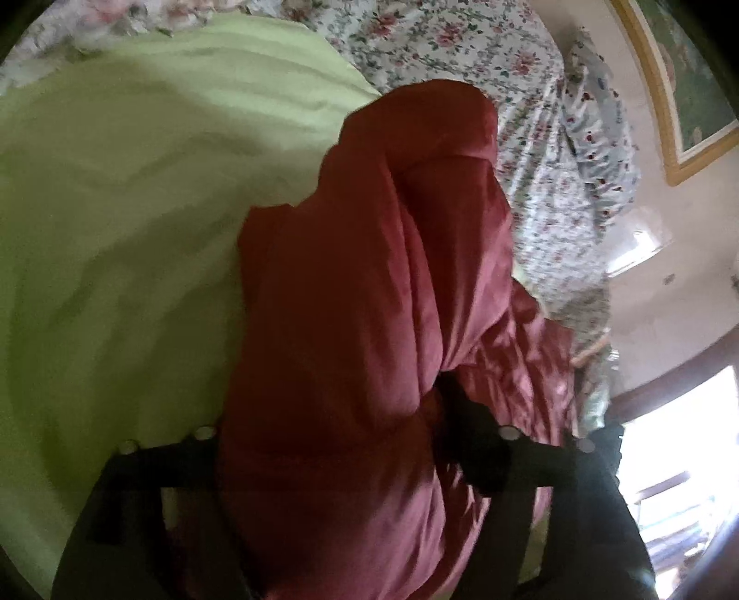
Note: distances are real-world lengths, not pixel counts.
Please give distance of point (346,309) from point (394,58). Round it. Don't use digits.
Forty-seven centimetres
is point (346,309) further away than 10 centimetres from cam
No
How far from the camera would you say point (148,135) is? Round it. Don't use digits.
Thirteen centimetres
